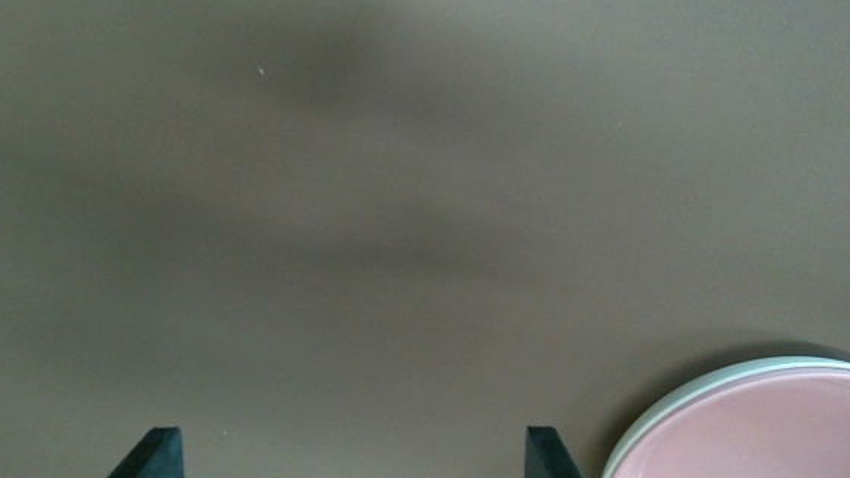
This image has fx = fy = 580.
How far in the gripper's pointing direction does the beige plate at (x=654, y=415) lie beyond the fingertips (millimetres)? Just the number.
147
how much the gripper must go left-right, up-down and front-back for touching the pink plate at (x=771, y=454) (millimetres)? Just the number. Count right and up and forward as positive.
(236, -93, 172)
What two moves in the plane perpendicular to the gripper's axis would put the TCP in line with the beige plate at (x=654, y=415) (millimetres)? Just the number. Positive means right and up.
(153, -58)
